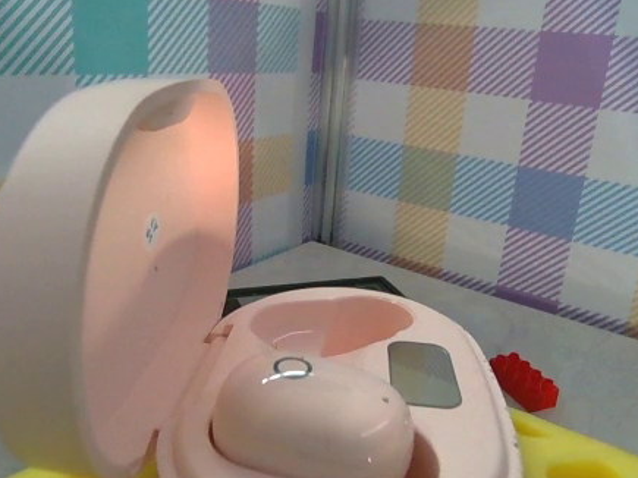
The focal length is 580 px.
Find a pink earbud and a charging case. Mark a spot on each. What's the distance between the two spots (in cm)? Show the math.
Pink earbud: pixel (317, 421), depth ~ 6.2 cm
Charging case: pixel (99, 380), depth ~ 6.3 cm
Difference in the image plane ~ 2.5 cm
Depth difference = 6.3 - 6.2 = 0.1 cm
Straight-line distance = sqrt(difference in the image plane**2 + depth difference**2) = sqrt(2.5**2 + 0.1**2) = 2.5 cm
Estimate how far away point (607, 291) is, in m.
0.755
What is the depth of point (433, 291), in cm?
75.7
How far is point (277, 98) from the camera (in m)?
0.817
